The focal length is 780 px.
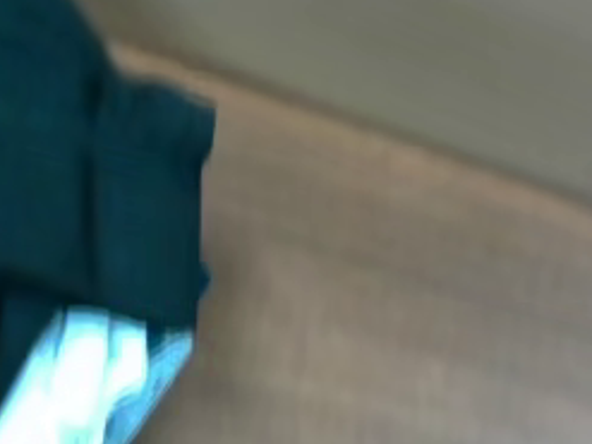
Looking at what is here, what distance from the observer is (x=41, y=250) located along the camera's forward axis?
24.5 centimetres

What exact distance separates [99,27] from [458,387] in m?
0.308

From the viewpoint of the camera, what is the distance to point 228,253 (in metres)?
0.459

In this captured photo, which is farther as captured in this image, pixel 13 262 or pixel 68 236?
pixel 68 236

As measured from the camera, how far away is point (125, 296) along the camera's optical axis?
27.4cm

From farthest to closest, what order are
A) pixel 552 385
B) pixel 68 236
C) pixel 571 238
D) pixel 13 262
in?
pixel 571 238 > pixel 552 385 > pixel 68 236 > pixel 13 262

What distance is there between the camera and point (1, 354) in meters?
0.244

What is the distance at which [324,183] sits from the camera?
501 mm

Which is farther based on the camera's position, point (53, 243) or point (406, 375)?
point (406, 375)

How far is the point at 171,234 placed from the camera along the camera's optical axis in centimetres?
29.5

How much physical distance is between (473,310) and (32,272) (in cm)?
32.4

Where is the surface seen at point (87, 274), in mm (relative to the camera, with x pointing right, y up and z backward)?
(-72, -18, -262)

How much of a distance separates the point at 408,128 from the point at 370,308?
124 mm

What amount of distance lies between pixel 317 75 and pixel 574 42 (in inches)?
5.47

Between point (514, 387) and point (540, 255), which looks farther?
point (540, 255)

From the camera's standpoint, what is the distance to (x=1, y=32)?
0.274m

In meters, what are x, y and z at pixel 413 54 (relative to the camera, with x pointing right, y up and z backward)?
(0.062, 0.093, -0.464)

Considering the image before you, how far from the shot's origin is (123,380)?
30.7 centimetres

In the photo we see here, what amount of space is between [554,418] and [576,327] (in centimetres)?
6.3

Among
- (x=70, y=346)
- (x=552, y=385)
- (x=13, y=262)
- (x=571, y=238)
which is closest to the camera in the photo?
(x=13, y=262)

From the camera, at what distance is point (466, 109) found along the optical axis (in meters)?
0.499

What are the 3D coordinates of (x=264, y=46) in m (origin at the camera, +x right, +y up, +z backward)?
(-0.021, 0.104, -0.477)

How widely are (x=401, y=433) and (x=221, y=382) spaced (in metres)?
0.107
